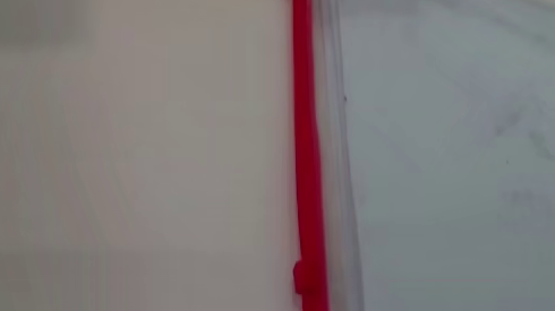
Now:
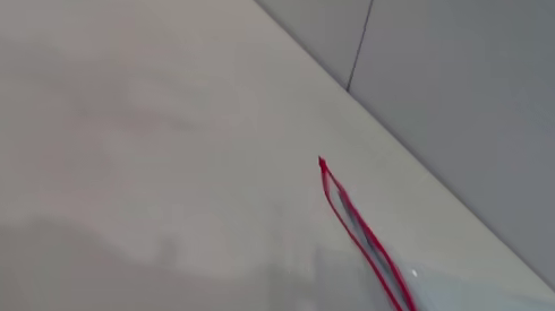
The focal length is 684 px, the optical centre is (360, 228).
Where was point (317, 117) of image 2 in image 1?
out of view
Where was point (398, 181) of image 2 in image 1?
out of view
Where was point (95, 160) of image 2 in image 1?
out of view
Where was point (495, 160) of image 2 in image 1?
out of view
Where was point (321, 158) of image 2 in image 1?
out of view
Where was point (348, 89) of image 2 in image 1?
out of view
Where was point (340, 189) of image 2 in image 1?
out of view
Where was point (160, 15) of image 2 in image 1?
out of view
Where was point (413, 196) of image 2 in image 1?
out of view
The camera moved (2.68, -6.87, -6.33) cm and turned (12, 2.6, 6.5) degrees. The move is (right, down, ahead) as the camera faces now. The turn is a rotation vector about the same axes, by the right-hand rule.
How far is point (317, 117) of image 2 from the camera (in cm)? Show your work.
Match in image 1: out of view, so can't triangulate
Estimated depth ≈ 58.2 cm
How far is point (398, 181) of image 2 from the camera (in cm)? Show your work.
Match in image 1: out of view, so can't triangulate
Estimated depth ≈ 53.7 cm
